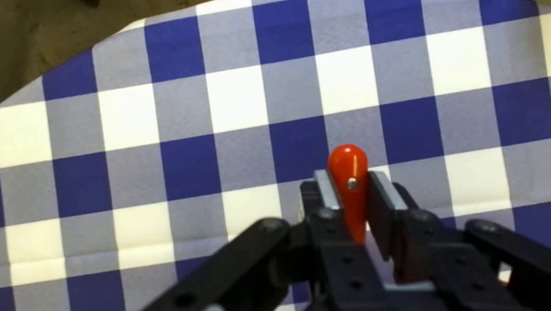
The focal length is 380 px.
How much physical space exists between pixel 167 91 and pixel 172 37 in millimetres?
40

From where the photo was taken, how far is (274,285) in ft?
0.381

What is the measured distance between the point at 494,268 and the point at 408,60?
0.190m

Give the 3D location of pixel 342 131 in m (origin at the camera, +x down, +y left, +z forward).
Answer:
(-0.017, -0.048, 0.273)

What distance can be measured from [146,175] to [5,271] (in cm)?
12.7

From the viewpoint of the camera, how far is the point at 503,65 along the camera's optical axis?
10.64 inches

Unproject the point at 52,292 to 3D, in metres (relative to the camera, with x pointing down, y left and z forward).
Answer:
(0.100, 0.163, 0.280)

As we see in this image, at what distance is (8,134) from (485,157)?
1.141 ft

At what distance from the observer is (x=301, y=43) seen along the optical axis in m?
0.275

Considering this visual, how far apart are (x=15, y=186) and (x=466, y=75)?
1.110ft

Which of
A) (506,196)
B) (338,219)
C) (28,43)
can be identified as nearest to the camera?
(338,219)

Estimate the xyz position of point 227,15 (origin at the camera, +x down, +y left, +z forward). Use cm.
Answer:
(-10.1, 3.5, 27.6)

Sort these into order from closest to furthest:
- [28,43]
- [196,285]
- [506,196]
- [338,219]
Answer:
[196,285] < [338,219] < [506,196] < [28,43]

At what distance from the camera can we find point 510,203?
26.8 cm

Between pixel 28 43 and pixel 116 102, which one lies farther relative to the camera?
pixel 28 43

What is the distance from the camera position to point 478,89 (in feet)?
0.887

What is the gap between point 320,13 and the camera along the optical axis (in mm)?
275

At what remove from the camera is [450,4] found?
272mm

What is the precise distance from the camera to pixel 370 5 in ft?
0.898

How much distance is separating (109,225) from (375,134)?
20.4cm

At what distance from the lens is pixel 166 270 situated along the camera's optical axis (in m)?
0.276

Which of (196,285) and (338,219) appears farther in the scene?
(338,219)
